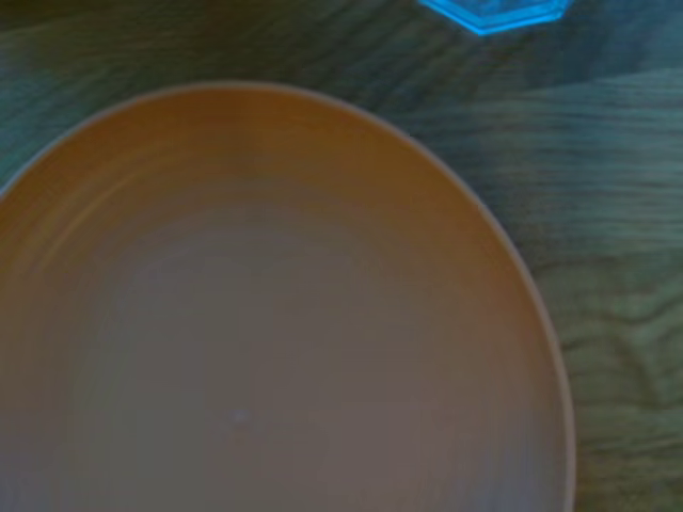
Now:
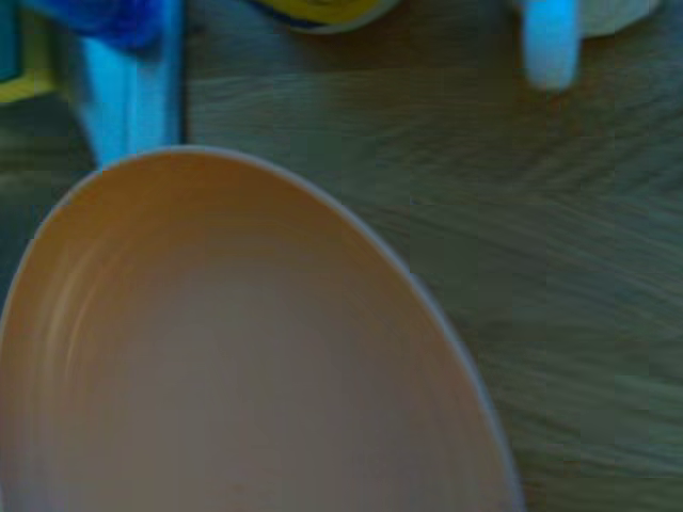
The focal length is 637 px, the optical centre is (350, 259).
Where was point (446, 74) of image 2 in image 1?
[97, 21]
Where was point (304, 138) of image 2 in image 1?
out of view
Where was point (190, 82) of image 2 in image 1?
out of view
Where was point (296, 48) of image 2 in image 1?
out of view
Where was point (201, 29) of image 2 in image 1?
out of view
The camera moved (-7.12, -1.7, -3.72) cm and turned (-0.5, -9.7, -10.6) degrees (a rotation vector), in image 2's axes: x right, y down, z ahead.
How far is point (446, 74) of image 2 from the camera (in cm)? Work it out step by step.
In image 1: (97, 21)
Lens distortion: small
With the camera's turn undone = (97, 21) rotated by (0.5, 9.7, 10.6) degrees = (259, -6)
Disparity in x = 259 - 446 = -187 px
Pixels from centre = 259 - 350 = -91 px
Depth = (focal length * move right - pixels from centre * move ahead) / disparity = (637 * (-7.12) - (-91) * (-3.72)) / (-187) = (-4535.44 - 338.52) / (-187) = -4873.96 / (-187) = 26.1 cm
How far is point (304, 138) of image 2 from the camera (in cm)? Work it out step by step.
In image 1: out of view, so can't triangulate
Depth ≈ 29.2 cm
